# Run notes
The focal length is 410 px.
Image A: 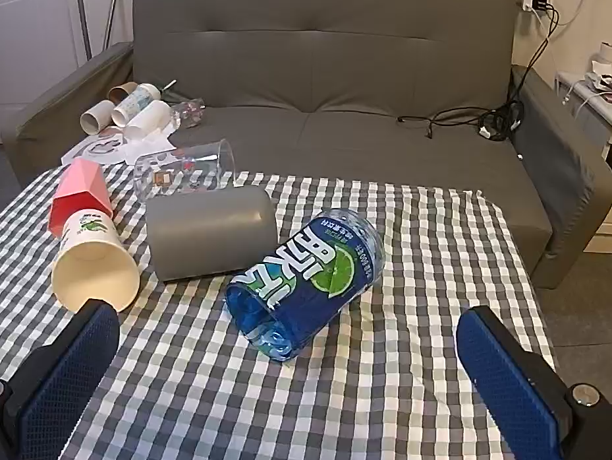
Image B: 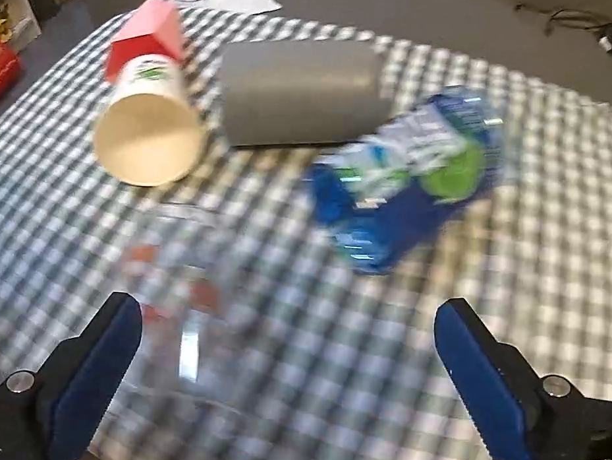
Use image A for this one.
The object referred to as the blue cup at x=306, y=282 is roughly 5.0 inches long.
